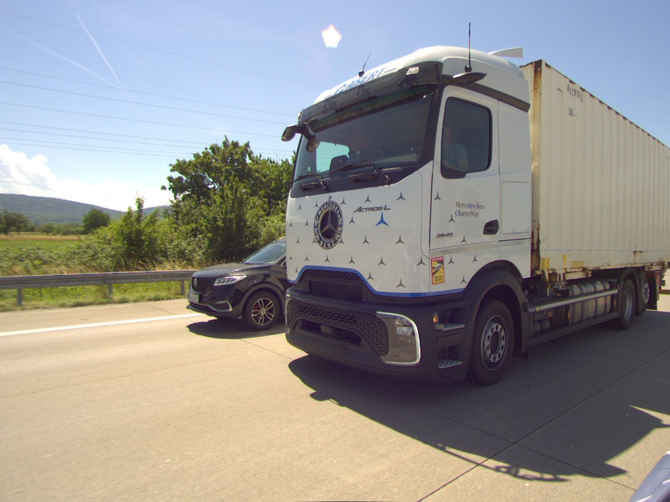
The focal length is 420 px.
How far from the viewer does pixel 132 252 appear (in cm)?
1949

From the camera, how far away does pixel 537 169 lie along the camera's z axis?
5127 millimetres

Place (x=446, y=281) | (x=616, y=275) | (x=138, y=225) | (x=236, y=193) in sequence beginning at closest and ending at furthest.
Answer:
(x=446, y=281), (x=616, y=275), (x=138, y=225), (x=236, y=193)

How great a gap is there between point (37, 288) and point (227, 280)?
8.77m

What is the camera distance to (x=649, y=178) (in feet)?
26.9

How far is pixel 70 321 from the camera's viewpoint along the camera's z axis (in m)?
8.21

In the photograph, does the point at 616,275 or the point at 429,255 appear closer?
the point at 429,255

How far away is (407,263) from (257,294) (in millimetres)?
3865

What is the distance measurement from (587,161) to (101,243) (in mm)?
22147

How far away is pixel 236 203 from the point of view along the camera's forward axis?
74.7 ft

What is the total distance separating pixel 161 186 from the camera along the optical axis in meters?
29.3

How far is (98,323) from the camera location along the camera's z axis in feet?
26.0

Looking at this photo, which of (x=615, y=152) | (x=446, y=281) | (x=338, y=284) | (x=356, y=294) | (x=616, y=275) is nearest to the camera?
(x=446, y=281)

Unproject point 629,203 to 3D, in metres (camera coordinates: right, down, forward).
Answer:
(5.39, -0.84, 7.45)

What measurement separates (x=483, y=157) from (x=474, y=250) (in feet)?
3.54

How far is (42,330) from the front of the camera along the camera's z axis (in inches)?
291

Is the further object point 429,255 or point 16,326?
point 16,326

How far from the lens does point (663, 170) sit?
8890mm

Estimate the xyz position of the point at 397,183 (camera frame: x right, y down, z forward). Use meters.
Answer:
(0.67, -0.69, 4.40)

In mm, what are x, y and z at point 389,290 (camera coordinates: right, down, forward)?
(618, 432, 4665)

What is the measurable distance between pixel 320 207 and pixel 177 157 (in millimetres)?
29385

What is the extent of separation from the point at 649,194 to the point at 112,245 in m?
20.6

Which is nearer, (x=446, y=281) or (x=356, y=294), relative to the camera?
(x=446, y=281)
